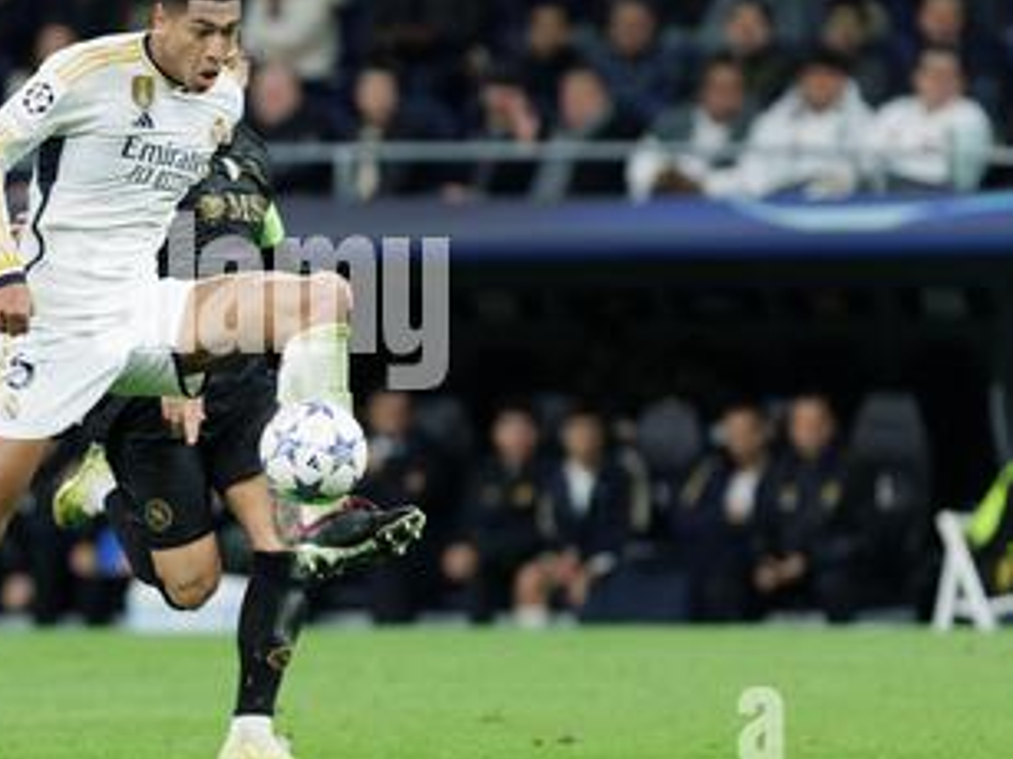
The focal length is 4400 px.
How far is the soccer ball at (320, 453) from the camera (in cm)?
1251.6
